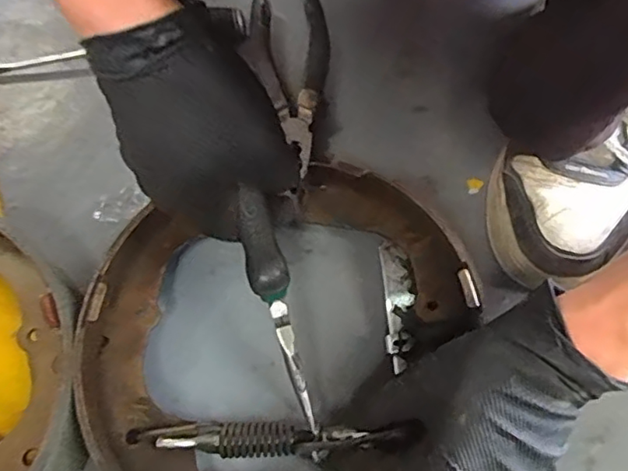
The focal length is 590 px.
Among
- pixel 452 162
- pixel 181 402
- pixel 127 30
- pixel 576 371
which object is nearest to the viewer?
pixel 127 30

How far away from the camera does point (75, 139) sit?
486 millimetres

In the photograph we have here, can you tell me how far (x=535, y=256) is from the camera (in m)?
0.388

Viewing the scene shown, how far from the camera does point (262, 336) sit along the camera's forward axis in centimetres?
41.1

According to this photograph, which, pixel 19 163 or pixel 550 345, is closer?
pixel 550 345

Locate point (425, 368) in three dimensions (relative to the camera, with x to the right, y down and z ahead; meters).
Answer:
(0.062, 0.075, 0.322)

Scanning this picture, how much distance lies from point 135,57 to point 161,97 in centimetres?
1.8

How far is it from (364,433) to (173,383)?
0.453 feet

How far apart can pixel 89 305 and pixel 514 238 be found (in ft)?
0.931

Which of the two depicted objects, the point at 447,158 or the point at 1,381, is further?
the point at 447,158

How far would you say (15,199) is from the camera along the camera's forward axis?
45.7cm

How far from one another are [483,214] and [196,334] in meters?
0.232

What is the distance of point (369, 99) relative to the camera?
1.593 feet

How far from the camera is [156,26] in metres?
0.234

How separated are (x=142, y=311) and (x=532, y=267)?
0.264 m

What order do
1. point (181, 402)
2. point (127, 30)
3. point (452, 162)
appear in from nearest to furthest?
1. point (127, 30)
2. point (181, 402)
3. point (452, 162)

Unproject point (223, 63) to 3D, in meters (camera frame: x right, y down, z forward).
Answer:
(-0.037, -0.072, 0.251)

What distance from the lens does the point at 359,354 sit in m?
0.411

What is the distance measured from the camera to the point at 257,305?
41.9 centimetres

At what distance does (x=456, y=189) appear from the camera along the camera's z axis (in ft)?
1.490

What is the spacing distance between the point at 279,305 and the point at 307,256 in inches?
3.87

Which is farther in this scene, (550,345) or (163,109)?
(550,345)

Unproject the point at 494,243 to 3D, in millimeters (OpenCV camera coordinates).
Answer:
(133, 6, 425)
